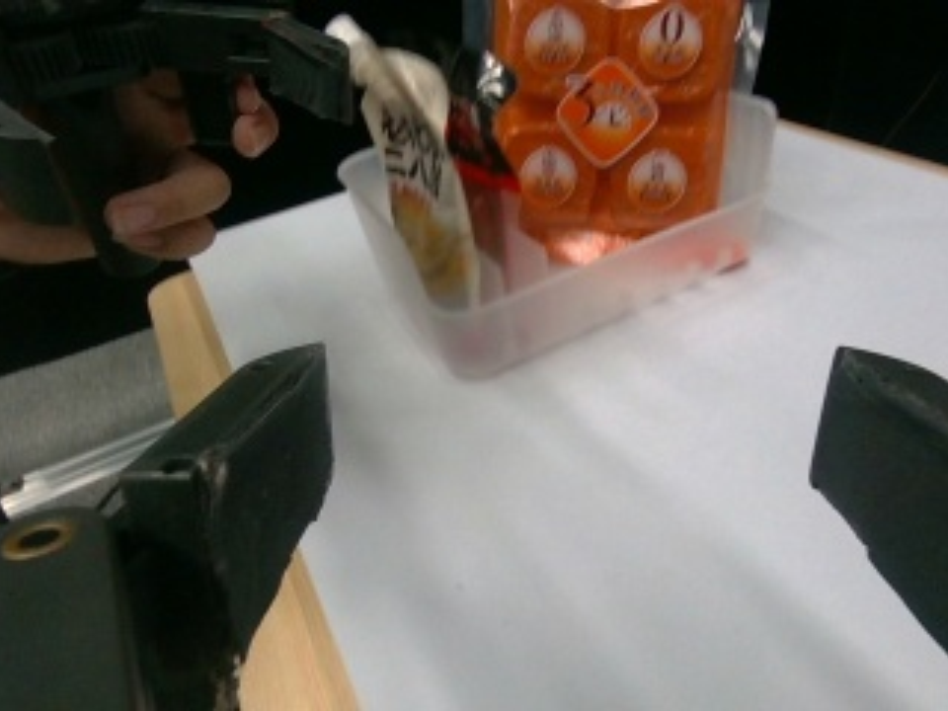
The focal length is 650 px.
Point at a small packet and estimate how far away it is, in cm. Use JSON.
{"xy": [398, 75], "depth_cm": 28.3}
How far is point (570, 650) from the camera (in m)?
0.232
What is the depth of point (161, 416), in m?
1.385
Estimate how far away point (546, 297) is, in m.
0.336
